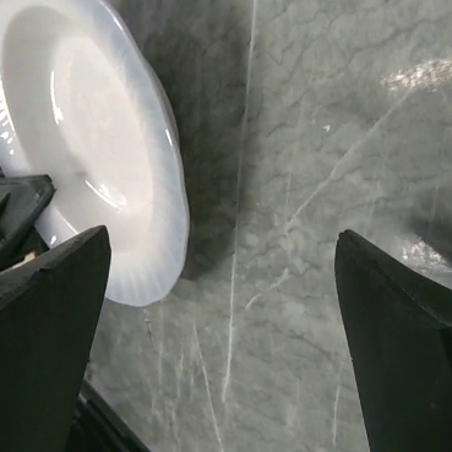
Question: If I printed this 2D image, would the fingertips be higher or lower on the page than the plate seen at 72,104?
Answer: lower

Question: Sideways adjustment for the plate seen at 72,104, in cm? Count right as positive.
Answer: -10.0

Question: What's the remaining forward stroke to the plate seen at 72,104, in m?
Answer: 0.152

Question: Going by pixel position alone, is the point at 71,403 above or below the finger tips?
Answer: below

